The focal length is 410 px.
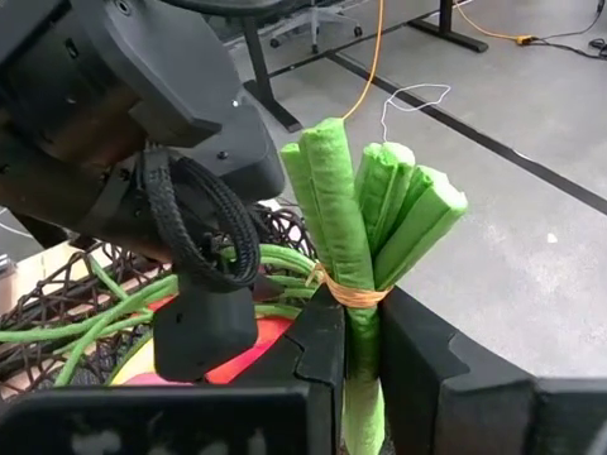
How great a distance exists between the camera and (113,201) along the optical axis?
0.637 feet

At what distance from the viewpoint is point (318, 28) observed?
3211 millimetres

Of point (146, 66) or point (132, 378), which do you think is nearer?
point (146, 66)

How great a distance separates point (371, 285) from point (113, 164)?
14.0 cm

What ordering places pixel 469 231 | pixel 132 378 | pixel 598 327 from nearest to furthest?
1. pixel 132 378
2. pixel 598 327
3. pixel 469 231

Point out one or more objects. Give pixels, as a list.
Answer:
- rubber band (352, 295)

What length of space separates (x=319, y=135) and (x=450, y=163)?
75.96 inches

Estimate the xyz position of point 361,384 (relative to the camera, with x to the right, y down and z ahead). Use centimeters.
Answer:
(1.4, 3.8, 9.7)

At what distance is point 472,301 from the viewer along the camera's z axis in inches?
53.00

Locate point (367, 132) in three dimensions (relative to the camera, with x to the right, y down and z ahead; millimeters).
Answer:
(341, -507, 2162)

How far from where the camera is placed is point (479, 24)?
9.545 feet

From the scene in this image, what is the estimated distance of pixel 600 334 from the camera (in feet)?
3.888

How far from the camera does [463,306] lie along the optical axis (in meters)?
1.337

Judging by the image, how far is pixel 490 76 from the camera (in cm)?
236.7

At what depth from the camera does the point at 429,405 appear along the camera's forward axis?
6.1 cm

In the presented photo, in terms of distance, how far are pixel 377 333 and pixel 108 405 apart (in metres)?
0.064

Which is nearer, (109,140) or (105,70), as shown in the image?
(105,70)

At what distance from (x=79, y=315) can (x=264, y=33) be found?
3266mm
